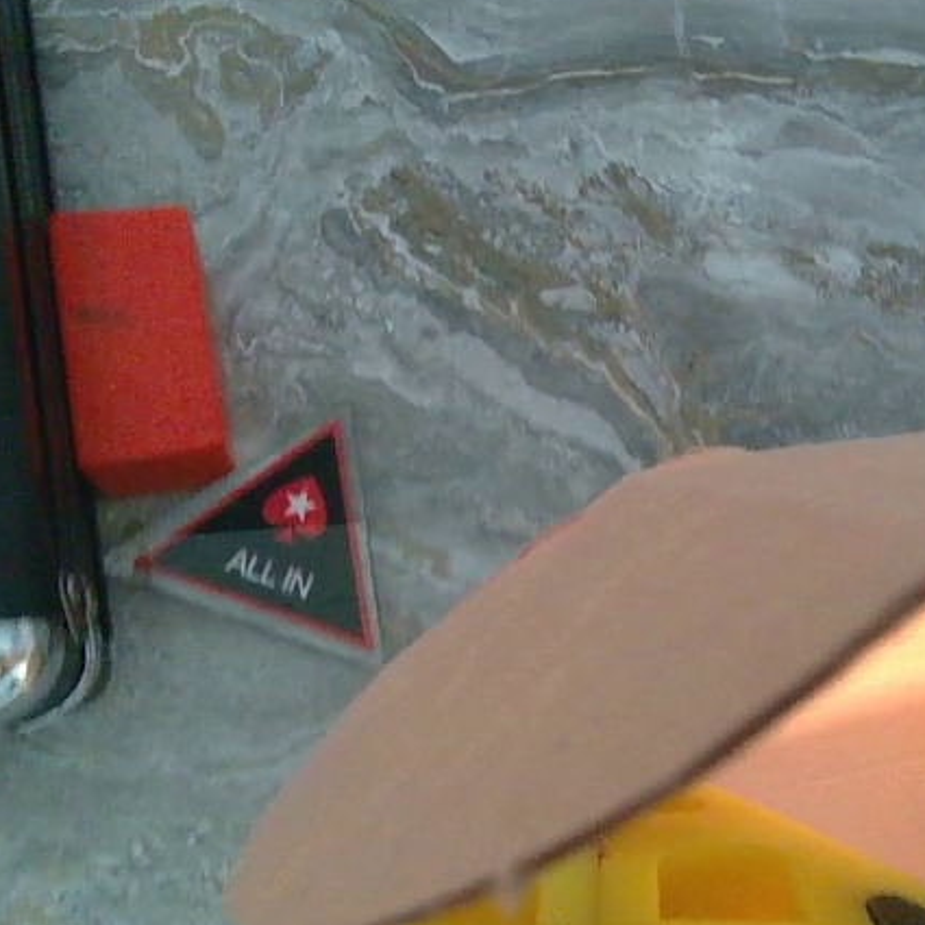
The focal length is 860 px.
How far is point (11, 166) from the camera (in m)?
0.172
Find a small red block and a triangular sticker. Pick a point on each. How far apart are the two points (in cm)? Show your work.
Small red block: pixel (151, 429), depth: about 18.3 cm
Triangular sticker: pixel (268, 549), depth: about 20.4 cm
Difference in the image plane: about 3.2 cm
Depth difference = 20.4 - 18.3 = 2.1 cm
Total distance = sqrt(difference in the image plane^2 + depth difference^2) = sqrt(3.2^2 + 2.1^2) = 3.8 cm
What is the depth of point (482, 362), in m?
0.238
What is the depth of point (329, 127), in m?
0.245
